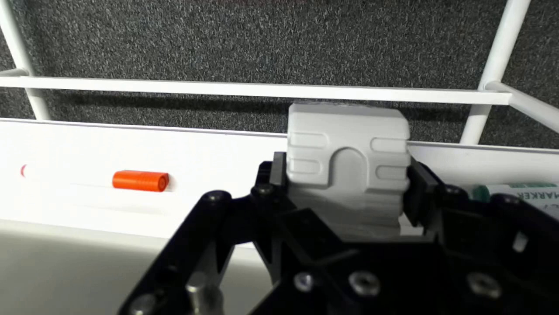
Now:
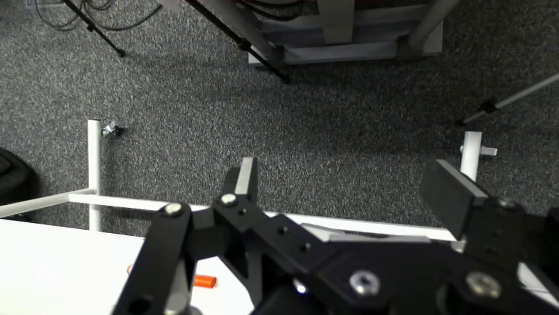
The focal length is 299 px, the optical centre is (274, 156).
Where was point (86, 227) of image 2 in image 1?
[37, 119]
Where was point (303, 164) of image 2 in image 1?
[292, 18]
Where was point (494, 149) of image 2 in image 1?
out of view
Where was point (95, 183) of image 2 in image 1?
[22, 62]
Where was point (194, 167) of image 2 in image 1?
[149, 33]
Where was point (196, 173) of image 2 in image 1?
[153, 40]
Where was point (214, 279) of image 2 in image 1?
[163, 177]
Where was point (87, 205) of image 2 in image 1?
[26, 92]
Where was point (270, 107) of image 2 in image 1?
out of view
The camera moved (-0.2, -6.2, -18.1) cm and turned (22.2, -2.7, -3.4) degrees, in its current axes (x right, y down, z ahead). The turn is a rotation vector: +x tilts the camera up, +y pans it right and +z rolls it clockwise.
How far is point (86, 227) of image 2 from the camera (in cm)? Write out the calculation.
Same point in image 1: (37, 119)
Lens distortion: small
With the camera's turn undone = (37, 119) rotated by (-22.2, 2.7, 3.4) degrees = (54, 222)
Disparity in x = 54 − 86 = -32 px
Pixels from centre = 54 − 274 = -220 px
Depth = (focal length × move right − pixels from centre × move ahead) ÷ disparity = (299 × (-0.2) − (-220) × (-18.1)) ÷ (-32) = (-59.8 − 3982) ÷ (-32) = -4041.8 ÷ (-32) = 126.3 cm
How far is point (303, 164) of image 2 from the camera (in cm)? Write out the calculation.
Same point in image 1: (292, 18)
Lens distortion: small
With the camera's turn undone = (292, 18) rotated by (-22.2, 2.7, 3.4) degrees = (308, 144)
Disparity in y = 144 − 164 = -20 px
Pixels from centre = 144 − 156 = -12 px
Depth = (focal length × move down − pixels from centre × move ahead) ÷ disparity = (299 × (-6.2) − (-12) × (-18.1)) ÷ (-20) = (-1853.8 − 217.2) ÷ (-20) = -2071 ÷ (-20) = 103.5 cm
